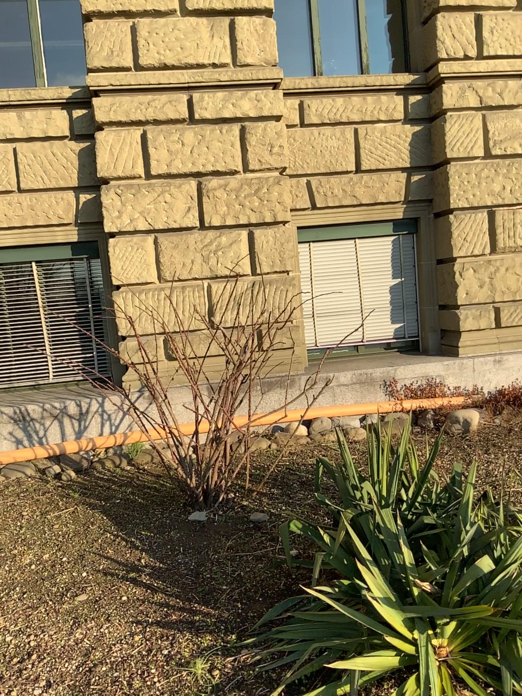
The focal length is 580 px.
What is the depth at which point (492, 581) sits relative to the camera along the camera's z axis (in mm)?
1898

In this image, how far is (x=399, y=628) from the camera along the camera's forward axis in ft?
6.68

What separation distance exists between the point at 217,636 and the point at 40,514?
1990mm

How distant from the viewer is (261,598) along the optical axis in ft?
8.87

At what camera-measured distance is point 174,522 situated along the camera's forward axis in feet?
11.9

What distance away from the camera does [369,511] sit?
2.41 m

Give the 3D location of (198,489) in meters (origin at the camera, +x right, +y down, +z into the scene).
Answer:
(-0.41, 1.01, 3.89)

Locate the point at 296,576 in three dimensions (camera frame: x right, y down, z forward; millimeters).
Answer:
(180, 1166, 2848)

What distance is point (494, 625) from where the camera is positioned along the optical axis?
6.11ft

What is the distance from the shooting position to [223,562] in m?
3.04

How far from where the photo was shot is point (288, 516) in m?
3.52

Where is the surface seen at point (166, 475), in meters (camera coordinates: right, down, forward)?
(-0.73, 1.06, 4.50)

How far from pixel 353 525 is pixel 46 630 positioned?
1435mm

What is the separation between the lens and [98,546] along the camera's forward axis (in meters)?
3.34
